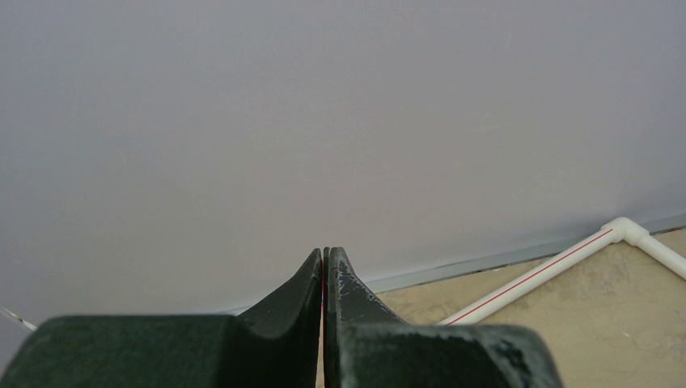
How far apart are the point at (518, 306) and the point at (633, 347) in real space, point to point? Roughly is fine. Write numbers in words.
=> fifteen centimetres
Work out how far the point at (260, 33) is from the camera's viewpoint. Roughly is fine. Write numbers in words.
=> twenty-nine centimetres
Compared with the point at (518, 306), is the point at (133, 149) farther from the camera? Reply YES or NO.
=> NO
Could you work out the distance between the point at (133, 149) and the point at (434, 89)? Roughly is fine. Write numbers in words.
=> thirty-one centimetres
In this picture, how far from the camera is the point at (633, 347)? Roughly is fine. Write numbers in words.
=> forty-seven centimetres
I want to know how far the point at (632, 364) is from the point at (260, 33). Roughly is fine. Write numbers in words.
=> sixty centimetres
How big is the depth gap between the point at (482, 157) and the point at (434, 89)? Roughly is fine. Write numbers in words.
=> eight centimetres
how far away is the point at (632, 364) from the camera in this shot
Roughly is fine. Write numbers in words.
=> forty-five centimetres
